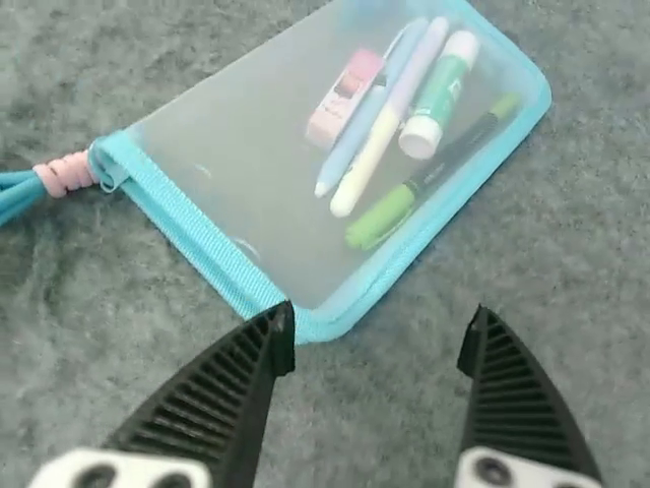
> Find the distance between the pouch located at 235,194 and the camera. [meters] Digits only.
0.219
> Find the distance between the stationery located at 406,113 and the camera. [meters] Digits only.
0.254
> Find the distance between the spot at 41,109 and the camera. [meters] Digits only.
0.216
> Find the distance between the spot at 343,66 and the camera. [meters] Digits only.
0.259
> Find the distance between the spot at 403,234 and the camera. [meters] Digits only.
0.213
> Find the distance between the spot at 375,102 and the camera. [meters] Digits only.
0.253
